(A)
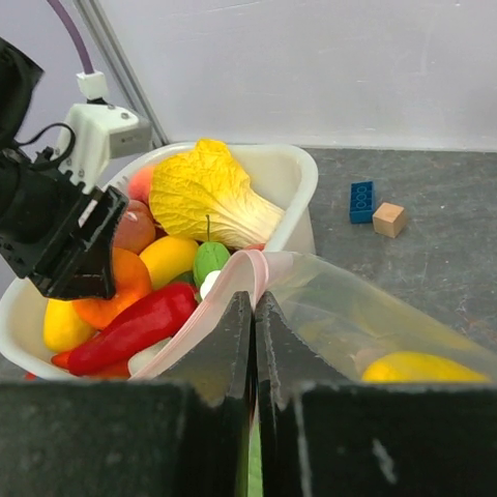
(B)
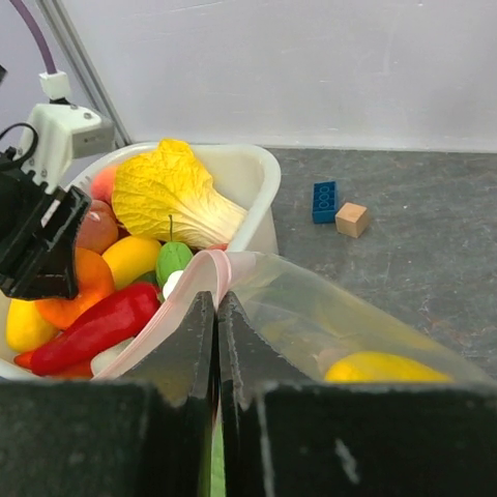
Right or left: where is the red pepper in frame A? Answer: left
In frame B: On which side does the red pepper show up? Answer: left
